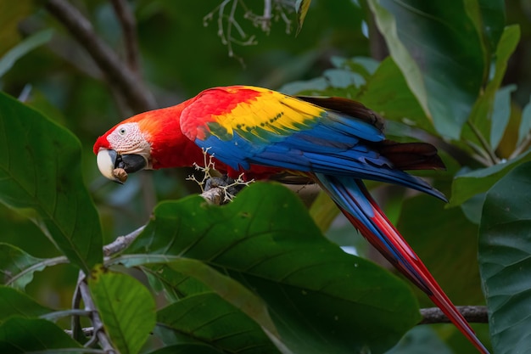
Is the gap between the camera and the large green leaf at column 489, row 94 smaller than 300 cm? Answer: yep
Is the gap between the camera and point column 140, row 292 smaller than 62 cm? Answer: nope
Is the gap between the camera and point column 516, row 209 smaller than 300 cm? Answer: yep
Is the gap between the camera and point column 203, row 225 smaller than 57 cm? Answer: nope
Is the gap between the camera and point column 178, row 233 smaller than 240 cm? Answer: yep
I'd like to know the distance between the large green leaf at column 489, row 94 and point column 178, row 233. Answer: Somewhere around 69.6 cm.
